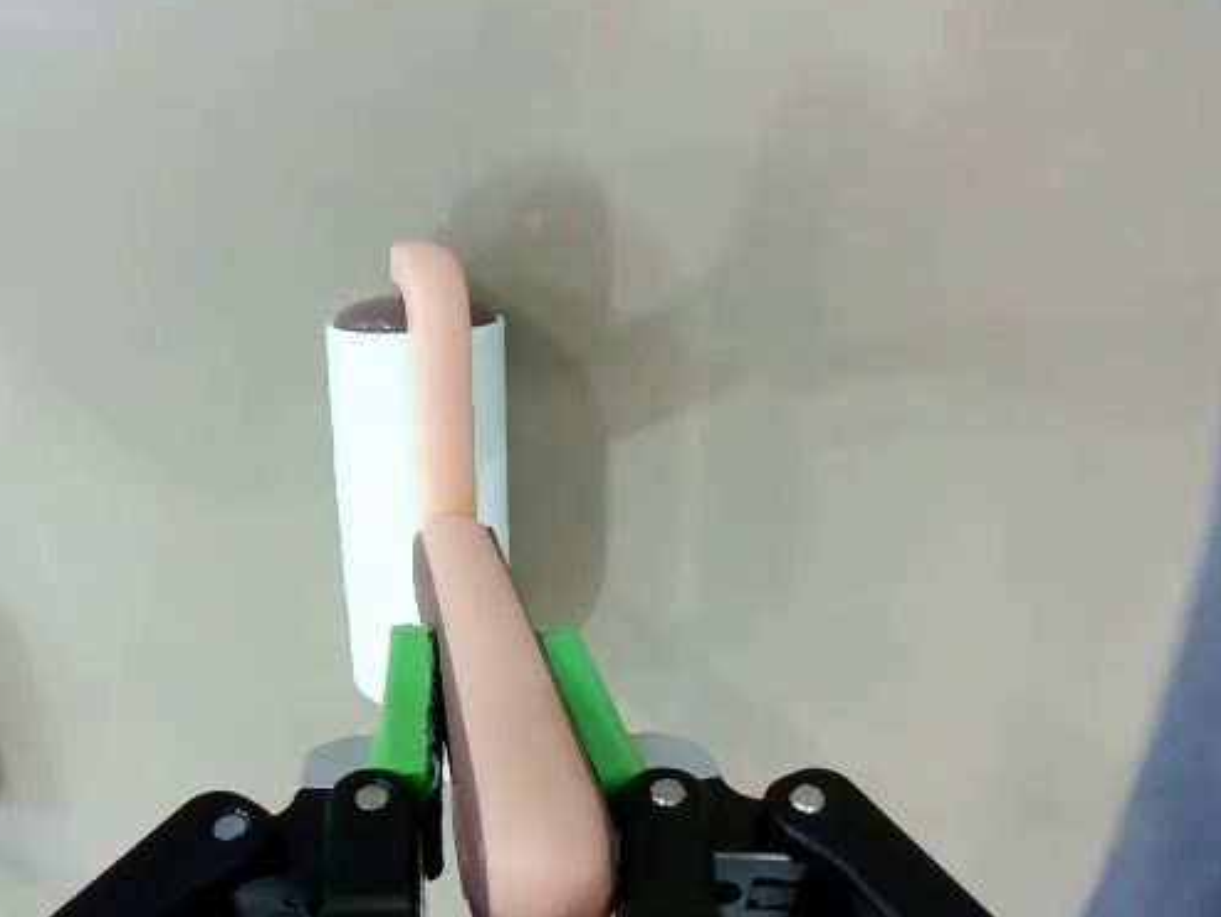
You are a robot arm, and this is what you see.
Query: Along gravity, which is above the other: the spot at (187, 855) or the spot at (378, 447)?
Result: spot at (187, 855)
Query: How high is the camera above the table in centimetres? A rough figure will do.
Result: 22
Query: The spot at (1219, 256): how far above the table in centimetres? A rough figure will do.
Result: 0
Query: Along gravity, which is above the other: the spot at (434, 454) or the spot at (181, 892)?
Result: spot at (181, 892)
